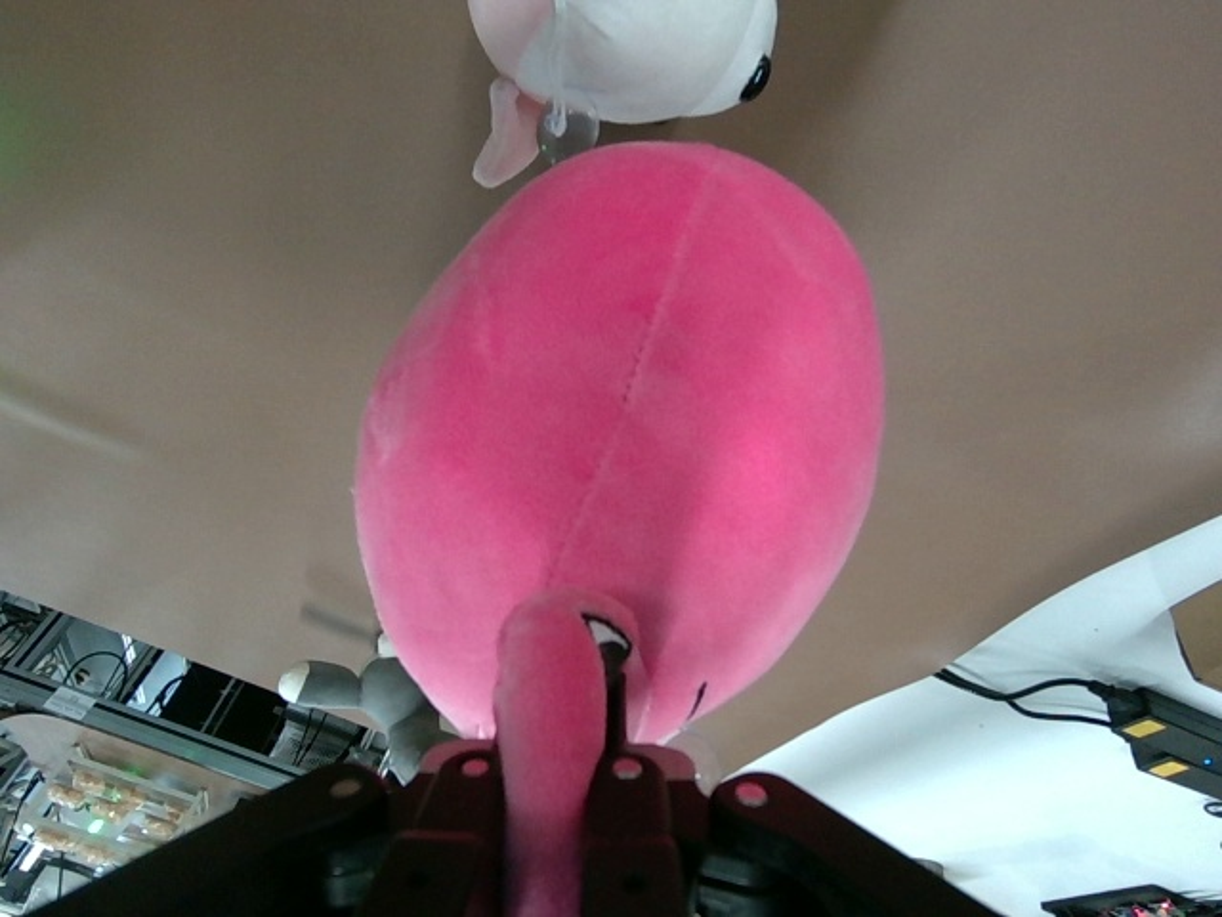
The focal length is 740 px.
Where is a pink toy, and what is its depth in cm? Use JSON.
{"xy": [621, 434], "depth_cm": 16.7}
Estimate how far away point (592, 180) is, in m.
0.186
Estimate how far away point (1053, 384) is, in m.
0.462
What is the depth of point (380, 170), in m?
0.447
